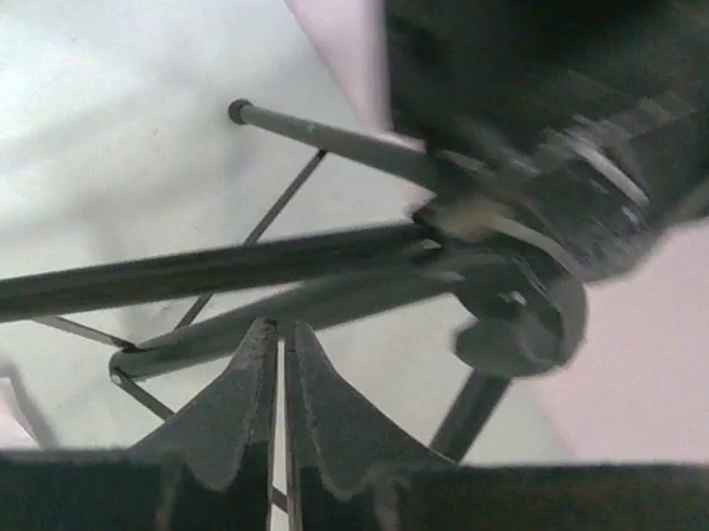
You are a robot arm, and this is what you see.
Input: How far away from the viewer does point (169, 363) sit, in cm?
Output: I'd say 30.8 centimeters.
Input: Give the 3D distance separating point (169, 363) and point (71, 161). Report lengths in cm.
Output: Just about 14.3 centimeters.
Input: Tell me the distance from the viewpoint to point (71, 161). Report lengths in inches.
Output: The camera is 14.2 inches from point (71, 161).
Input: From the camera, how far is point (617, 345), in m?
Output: Somewhere near 0.595 meters.
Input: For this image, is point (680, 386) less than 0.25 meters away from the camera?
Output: No
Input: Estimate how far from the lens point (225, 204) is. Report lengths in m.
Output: It's 0.441 meters away.
